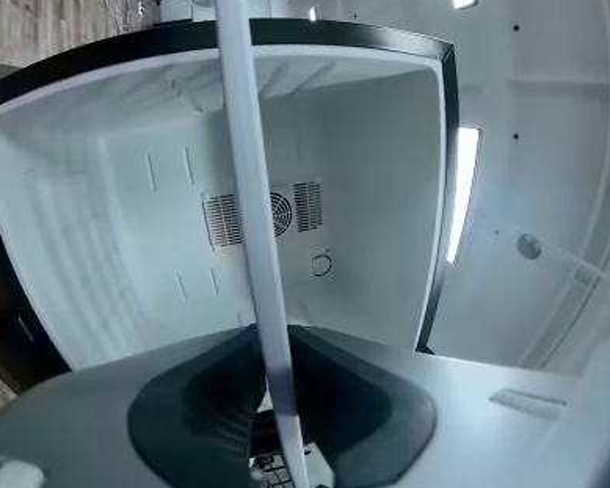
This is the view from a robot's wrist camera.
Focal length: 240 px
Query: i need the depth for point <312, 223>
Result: 41.3 centimeters
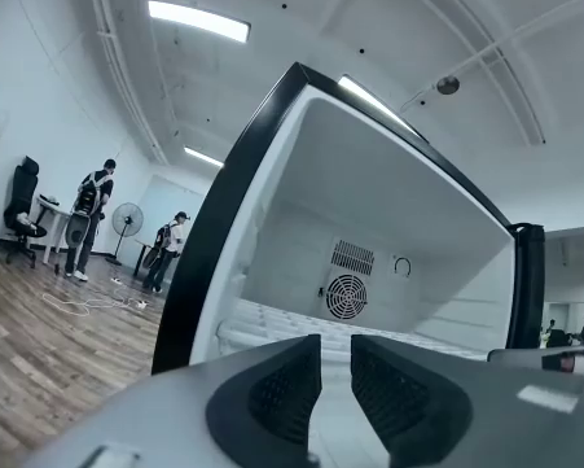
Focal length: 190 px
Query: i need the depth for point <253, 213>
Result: 12.0 centimeters
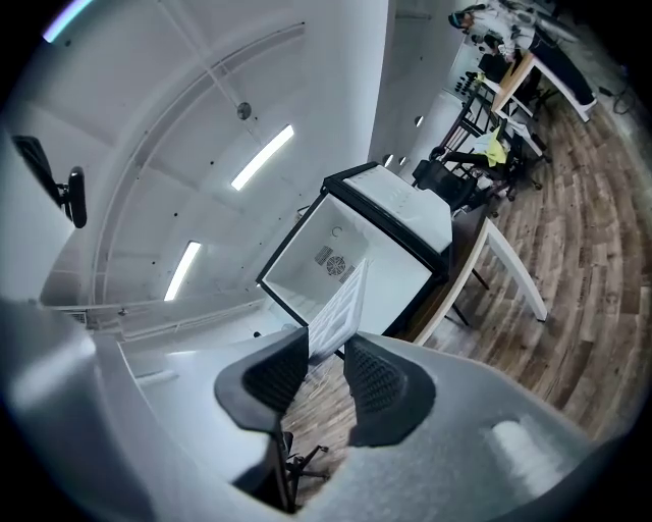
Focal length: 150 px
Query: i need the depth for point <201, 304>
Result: 294.4 centimeters
